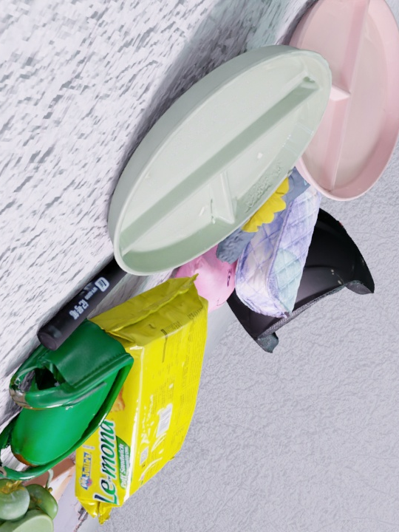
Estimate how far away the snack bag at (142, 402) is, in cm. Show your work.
Opposite edges: (136, 295), (108, 519)
Physical size parallel to the image plane ≈ 24.1 cm
Size in pixels = sqrt((136 - 108)^2 + (519 - 295)^2) = 226 px
Focal length ≈ 680 px
Depth = focal length * physical size / size in pixels = 680 * 24.1 / 226 = 72.5 cm
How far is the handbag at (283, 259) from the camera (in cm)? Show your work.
Opposite edges: (310, 187), (276, 317)
Physical size parallel to the image plane ≈ 18.9 cm
Size in pixels = sqrt((310 - 276)^2 + (317 - 187)^2) = 134 px
Depth = focal length * physical size / size in pixels = 680 * 18.9 / 134 = 95.9 cm
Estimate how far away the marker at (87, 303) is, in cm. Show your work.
Opposite edges: (41, 345), (119, 266)
Physical size parallel to the image plane ≈ 9.3 cm
Size in pixels = sqrt((119 - 41)^2 + (345 - 266)^2) = 111 px
Depth = focal length * physical size / size in pixels = 680 * 9.3 / 111 = 57.0 cm
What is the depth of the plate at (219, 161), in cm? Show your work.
Opposite edges: (316, 52), (119, 265)
Physical size parallel to the image plane ≈ 23.6 cm
Size in pixels = sqrt((316 - 119)^2 + (265 - 52)^2) = 290 px
Depth = focal length * physical size / size in pixels = 680 * 23.6 / 290 = 55.3 cm
